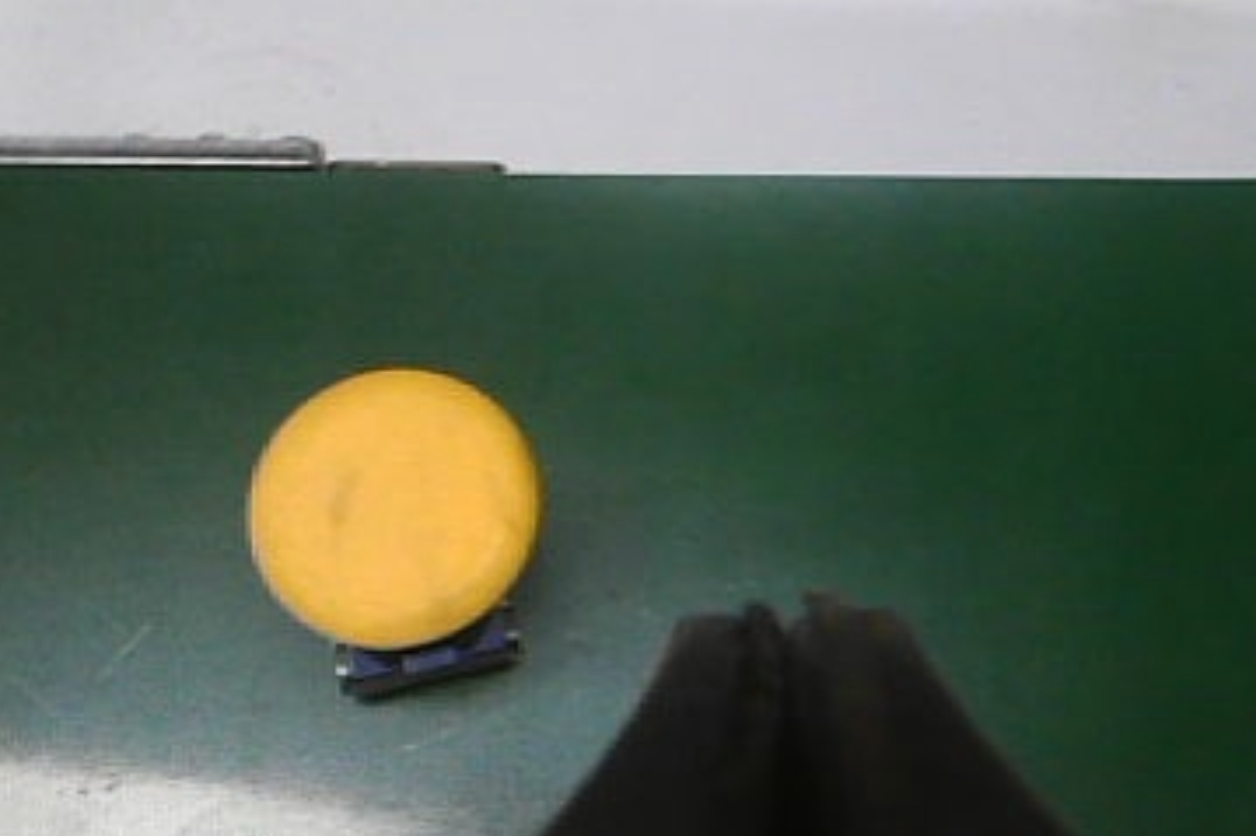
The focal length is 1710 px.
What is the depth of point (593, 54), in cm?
40.5
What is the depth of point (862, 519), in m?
0.315
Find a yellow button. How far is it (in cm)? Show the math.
Pixel: (400, 487)
Opposite edges: (250, 507), (540, 507)
Size in the image = 540 - 250 = 290 px
Actual size ≈ 4.3 cm
Depth = focal length · actual size / size in the image = 1710 · 4.3 / 290 = 25.4 cm
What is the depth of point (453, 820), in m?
0.289
